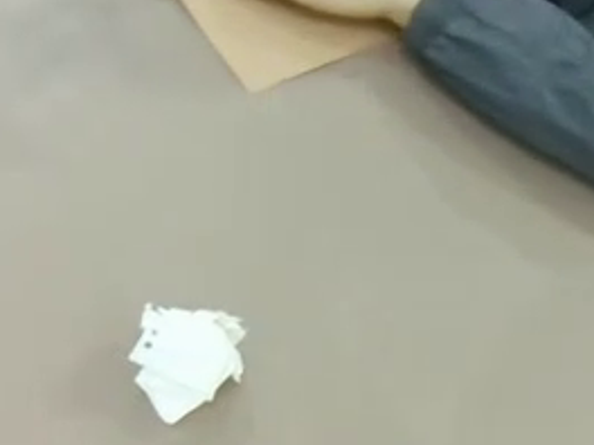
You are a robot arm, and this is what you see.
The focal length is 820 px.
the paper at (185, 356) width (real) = 6 centimeters
